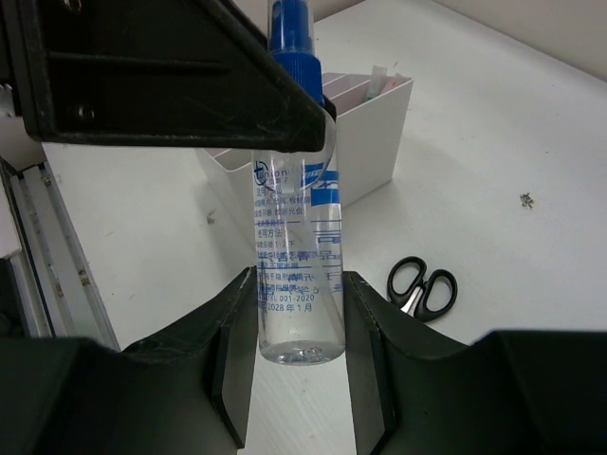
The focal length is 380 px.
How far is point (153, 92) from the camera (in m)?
0.111
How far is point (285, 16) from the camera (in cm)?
13.2
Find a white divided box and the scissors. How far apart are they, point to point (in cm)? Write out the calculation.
White divided box: pixel (370, 125), depth ≈ 34.5 cm
Scissors: pixel (412, 300), depth ≈ 34.9 cm
Difference in the image plane ≈ 16.8 cm
Depth difference = 34.9 − 34.5 = 0.4 cm
Distance = √(difference in the image plane² + depth difference²) = √(16.8² + 0.4²) = 16.8 cm
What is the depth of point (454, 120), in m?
0.493
